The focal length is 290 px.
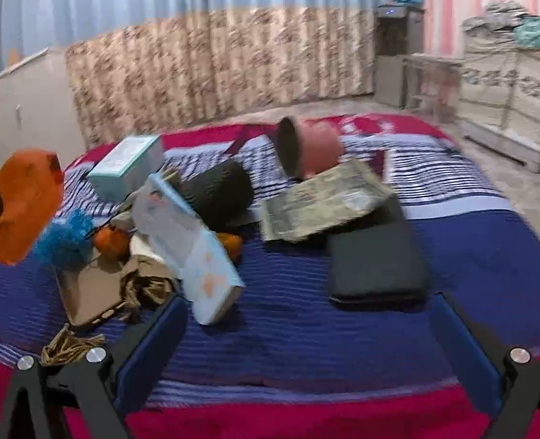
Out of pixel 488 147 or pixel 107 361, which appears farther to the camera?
pixel 488 147

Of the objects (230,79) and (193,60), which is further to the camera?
(230,79)

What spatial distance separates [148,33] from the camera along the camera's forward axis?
1762mm

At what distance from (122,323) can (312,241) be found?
184mm

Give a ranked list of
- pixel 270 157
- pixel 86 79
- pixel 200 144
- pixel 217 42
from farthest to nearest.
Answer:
pixel 217 42, pixel 86 79, pixel 200 144, pixel 270 157

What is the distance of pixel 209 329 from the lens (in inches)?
7.77

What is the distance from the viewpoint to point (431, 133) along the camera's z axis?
423mm

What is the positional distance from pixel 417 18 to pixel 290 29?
3.887 ft

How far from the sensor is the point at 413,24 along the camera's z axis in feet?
6.430

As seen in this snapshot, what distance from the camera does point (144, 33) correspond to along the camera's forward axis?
1747mm

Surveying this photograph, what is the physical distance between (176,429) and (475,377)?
6.34 inches

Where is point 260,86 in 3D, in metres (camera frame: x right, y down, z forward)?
(-0.107, -1.169, 2.399)

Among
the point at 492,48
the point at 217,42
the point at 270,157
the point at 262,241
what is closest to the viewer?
the point at 262,241

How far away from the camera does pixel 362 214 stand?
0.803ft

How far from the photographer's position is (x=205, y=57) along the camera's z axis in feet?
6.749

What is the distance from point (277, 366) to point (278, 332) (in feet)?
0.088

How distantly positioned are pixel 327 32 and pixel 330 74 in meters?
0.428

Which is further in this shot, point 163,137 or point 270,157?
point 163,137

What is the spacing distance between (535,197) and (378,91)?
75.68 inches

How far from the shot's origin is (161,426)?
0.139m

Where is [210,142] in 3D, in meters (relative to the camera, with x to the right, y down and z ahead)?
(-0.099, -0.123, 0.458)

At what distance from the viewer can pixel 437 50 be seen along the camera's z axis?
6.640ft

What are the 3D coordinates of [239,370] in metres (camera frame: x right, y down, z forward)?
(-0.022, 0.097, 0.171)
